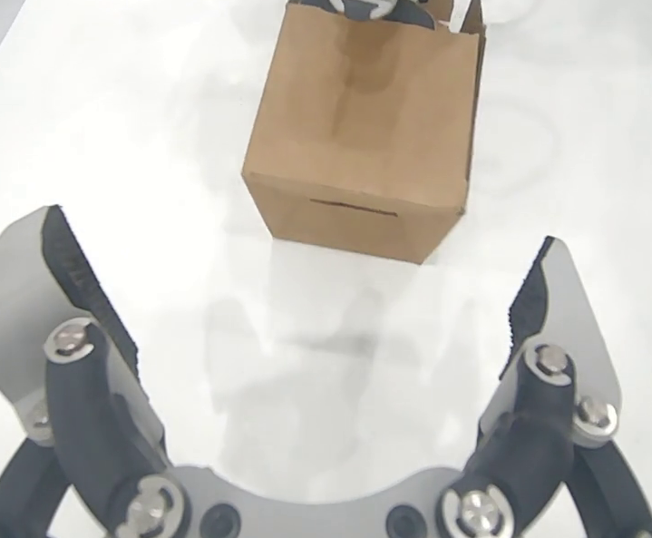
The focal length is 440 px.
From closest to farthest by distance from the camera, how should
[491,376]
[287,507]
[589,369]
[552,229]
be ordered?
[287,507]
[589,369]
[491,376]
[552,229]

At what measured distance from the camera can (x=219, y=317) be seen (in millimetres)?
218

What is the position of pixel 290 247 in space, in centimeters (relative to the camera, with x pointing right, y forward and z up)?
(-1.9, 23.0, 1.2)

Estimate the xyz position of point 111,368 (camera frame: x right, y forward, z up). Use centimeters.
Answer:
(-4.2, 8.6, -1.9)

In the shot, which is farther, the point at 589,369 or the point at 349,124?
the point at 349,124

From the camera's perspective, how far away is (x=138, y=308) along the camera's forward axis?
22.1cm

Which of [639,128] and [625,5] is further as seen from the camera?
[625,5]

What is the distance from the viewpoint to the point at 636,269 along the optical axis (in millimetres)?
224

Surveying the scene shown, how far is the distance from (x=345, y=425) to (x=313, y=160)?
11.9 centimetres

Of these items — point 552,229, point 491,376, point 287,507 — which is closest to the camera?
point 287,507

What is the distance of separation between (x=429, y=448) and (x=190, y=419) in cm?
10.8

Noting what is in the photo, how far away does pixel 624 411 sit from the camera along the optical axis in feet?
0.669

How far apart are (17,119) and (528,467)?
32.3cm

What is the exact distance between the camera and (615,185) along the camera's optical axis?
23.9 cm

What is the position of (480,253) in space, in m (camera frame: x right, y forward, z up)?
(0.081, 0.228, 0.008)

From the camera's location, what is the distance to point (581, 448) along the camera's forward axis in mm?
81

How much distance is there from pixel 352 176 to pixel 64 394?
0.117m

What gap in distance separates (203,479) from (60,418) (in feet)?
0.090

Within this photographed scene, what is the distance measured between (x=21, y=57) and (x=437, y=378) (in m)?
0.335

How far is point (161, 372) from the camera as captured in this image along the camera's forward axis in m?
0.210

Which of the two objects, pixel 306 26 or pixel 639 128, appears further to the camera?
pixel 639 128

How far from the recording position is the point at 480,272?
22.5 centimetres

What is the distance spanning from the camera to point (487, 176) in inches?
9.52
